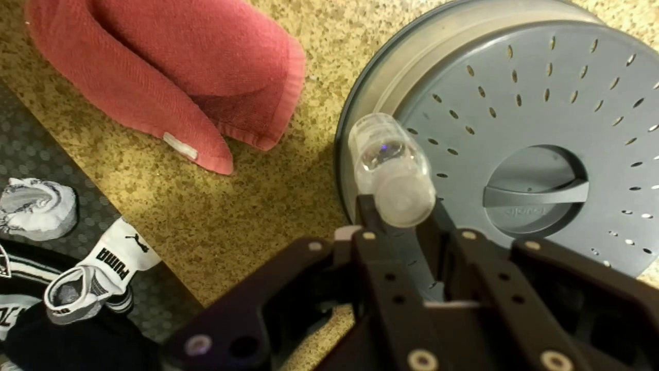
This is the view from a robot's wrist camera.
Query: From the surface at column 44, row 131, how far is the frosted whitish cap at column 406, row 201, in cm?
Result: 54.8
Query: The frosted whitish cap at column 406, row 201 is how far from the camera, in cm?
Result: 15.2
Query: What depth would a depth sensor at the camera report for the surface at column 291, row 272, in cm?
Result: 10.7
Query: Which one's further back, the surface at column 547, row 89 or the surface at column 483, row 304?
Result: surface at column 547, row 89
Query: quick check: the surface at column 231, row 152 or the surface at column 269, row 63 closer to cam?
Result: surface at column 269, row 63
Query: distance from the surface at column 547, row 89 to the surface at column 483, row 304, in cm?
Result: 18.2
Query: What is the depth value of the surface at column 44, row 131, in cm?
Result: 50.3
Query: please estimate depth for the surface at column 200, row 336
(Unit: cm)
Result: 8.4
